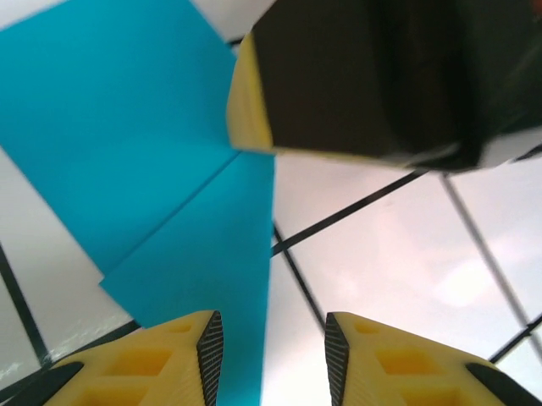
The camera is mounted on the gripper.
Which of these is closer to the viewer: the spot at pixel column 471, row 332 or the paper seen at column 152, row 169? paper seen at column 152, row 169
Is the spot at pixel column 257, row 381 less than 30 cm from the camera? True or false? True.
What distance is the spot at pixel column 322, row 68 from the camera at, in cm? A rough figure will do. 8
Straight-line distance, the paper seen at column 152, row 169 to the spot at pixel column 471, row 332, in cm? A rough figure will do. 17
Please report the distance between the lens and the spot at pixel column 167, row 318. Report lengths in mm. 133
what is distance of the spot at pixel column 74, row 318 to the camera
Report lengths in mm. 126
